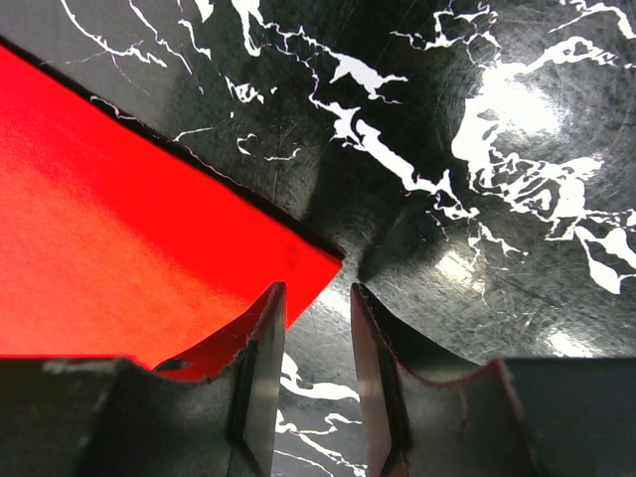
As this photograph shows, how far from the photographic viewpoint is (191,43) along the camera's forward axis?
12.3cm

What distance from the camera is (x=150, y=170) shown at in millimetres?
149

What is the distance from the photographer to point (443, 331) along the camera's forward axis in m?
0.158

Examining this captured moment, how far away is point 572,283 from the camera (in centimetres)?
13.4

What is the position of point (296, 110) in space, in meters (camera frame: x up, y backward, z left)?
(0.043, -0.126, 0.008)

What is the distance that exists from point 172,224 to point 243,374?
103 millimetres

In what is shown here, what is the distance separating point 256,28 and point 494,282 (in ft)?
0.384

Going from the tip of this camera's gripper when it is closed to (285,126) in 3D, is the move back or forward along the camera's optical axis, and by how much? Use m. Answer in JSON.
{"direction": "back", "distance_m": 0.019}

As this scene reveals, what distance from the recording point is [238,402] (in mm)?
68

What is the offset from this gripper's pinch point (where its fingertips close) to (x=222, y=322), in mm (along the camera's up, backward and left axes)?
(-18, -34, 45)

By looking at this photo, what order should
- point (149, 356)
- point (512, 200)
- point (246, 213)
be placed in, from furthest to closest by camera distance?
point (149, 356)
point (246, 213)
point (512, 200)

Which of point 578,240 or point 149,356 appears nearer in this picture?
point 578,240

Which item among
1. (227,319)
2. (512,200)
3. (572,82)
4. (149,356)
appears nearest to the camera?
(572,82)

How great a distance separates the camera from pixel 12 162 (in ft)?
0.535

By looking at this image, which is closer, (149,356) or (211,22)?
(211,22)

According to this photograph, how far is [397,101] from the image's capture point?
11.8 centimetres

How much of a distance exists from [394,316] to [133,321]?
0.149 m

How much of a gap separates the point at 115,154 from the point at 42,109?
3.2 cm

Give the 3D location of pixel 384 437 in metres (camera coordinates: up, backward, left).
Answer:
(-0.038, -0.076, -0.012)

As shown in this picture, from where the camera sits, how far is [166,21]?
121mm

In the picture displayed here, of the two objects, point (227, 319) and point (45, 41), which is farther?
point (227, 319)

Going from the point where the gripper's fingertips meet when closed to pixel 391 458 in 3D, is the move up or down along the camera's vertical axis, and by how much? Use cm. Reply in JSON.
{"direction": "down", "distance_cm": 2.0}

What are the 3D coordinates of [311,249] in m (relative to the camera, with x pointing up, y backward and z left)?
(-0.003, -0.151, 0.004)

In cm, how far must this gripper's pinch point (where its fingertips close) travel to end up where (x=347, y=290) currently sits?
1.5

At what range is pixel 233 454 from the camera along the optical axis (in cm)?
6.7

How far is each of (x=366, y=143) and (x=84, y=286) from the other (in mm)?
158

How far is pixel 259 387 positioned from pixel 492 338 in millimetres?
105
